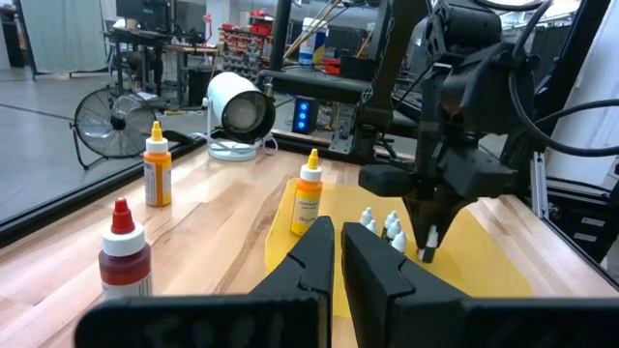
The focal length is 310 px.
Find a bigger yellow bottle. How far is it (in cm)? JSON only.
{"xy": [308, 192], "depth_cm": 41.4}
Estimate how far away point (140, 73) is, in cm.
338.6
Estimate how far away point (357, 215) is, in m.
0.53
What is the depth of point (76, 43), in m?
3.67
